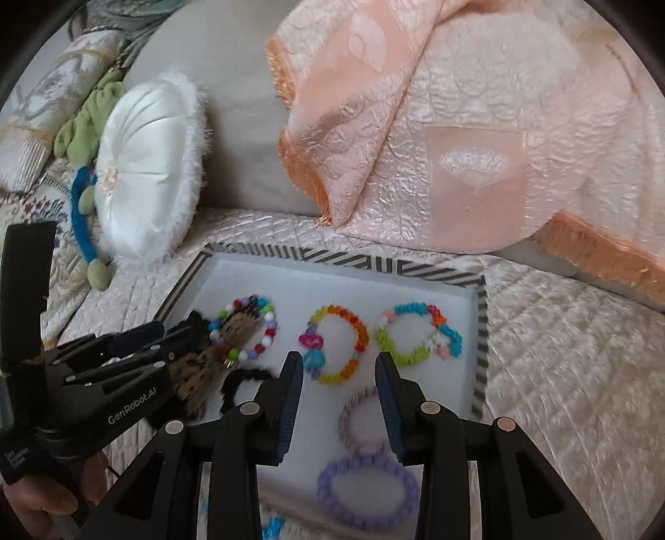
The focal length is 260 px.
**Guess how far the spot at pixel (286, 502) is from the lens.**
Around 148 mm.

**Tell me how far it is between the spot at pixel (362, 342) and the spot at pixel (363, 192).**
Around 180 mm.

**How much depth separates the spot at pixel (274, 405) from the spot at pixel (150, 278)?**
Around 277 mm.

